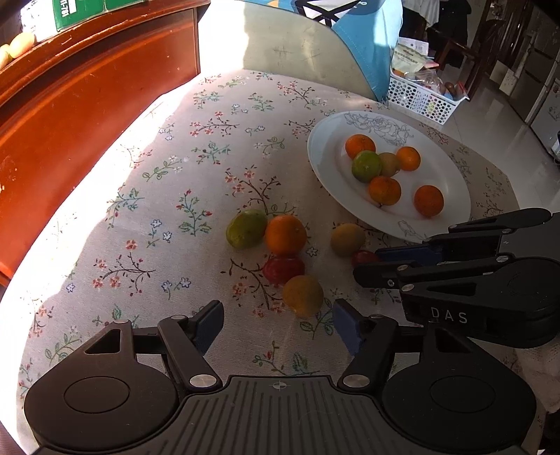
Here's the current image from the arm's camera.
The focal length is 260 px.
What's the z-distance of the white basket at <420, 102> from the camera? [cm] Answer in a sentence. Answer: Seen from the camera, the white basket at <420, 102> lies at a depth of 98.4 cm.
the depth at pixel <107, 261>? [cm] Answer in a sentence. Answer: Measured from the camera, pixel <107, 261> is 18.8 cm away.
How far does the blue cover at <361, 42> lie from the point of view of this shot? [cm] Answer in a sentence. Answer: The camera is separated from the blue cover at <361, 42> by 27.8 cm.
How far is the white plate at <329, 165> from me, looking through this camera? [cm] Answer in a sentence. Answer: The camera is separated from the white plate at <329, 165> by 25.1 cm.
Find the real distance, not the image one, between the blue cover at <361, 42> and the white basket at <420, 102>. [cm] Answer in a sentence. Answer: The distance of the blue cover at <361, 42> from the white basket at <420, 102> is about 97.4 cm.
